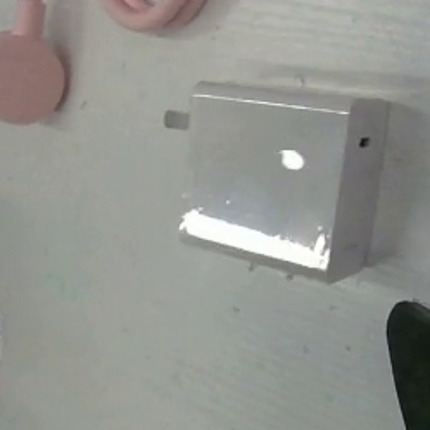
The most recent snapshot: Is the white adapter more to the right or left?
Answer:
Right.
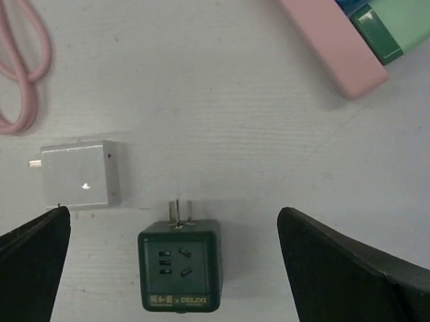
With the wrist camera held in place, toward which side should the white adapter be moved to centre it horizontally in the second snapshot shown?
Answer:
Right.
